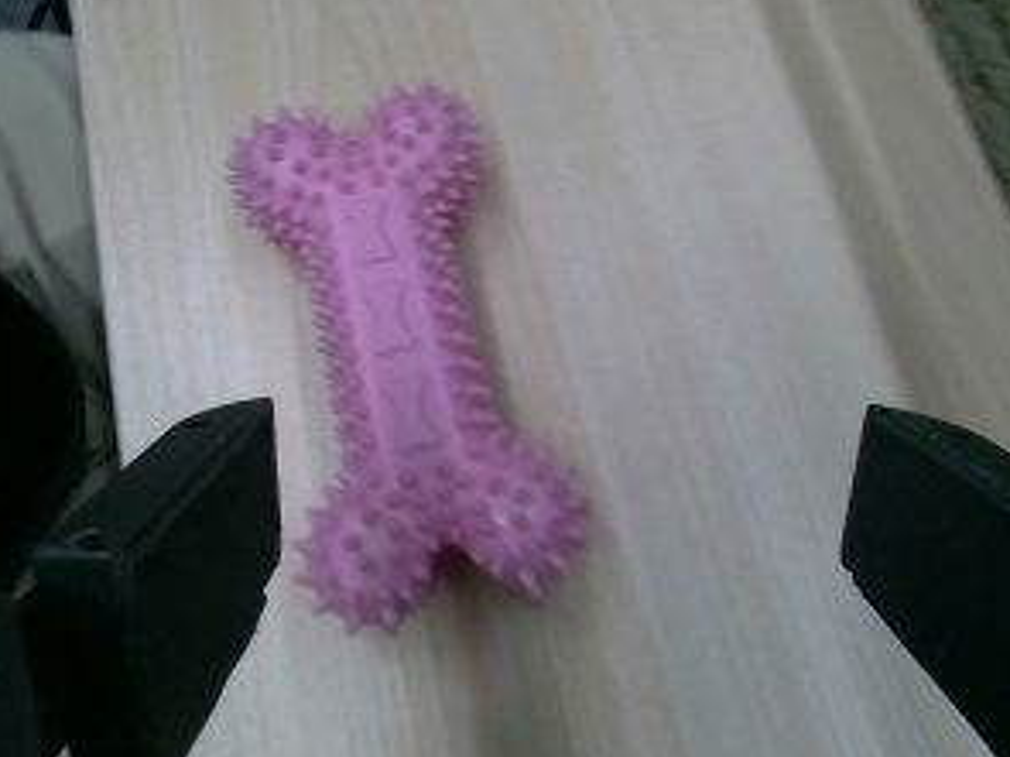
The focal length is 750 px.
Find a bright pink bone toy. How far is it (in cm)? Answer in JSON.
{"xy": [354, 200], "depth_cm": 16.1}
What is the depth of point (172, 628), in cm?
6.9
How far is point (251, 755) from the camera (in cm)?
15.4
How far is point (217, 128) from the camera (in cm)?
19.7
